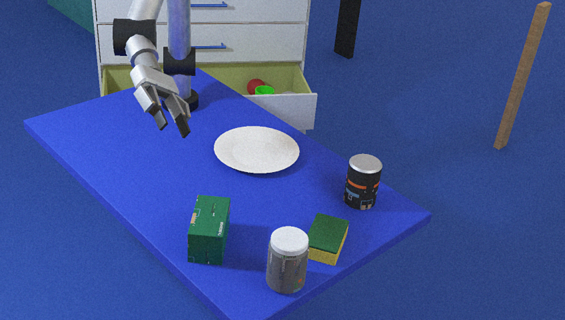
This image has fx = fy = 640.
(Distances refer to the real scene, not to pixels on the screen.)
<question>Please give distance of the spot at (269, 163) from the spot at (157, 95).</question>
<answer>0.44 meters</answer>
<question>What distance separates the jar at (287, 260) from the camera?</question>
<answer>1.17 meters</answer>
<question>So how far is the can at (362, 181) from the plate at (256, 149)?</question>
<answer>0.33 meters</answer>
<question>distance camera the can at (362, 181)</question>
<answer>1.40 meters</answer>
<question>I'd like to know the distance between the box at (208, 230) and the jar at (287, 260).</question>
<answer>0.18 meters</answer>
